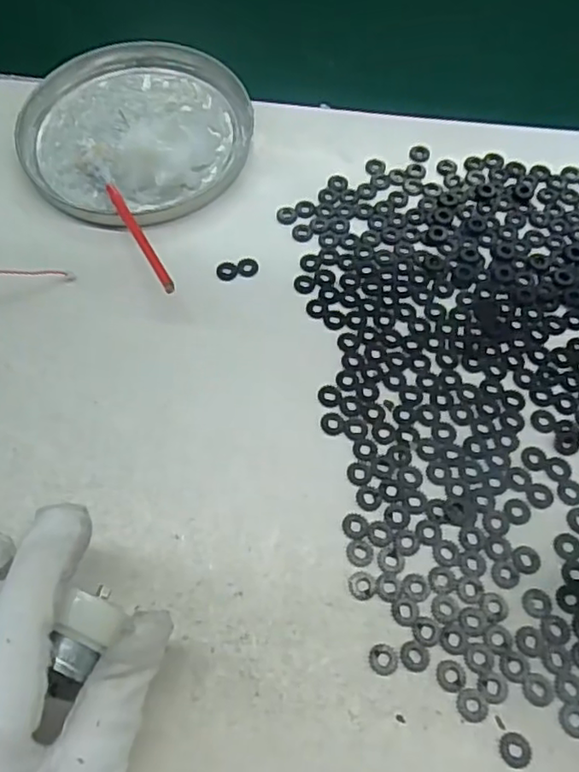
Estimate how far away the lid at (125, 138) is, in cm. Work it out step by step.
Opposite edges: (14, 133), (253, 133)
Actual size ≈ 13.4 cm
Size in pixels = 253 − 14 = 239 px
Focal length ≈ 620 px
Distance from the camera = focal length × actual size / size in pixels = 620 × 13.4 / 239 = 34.8 cm
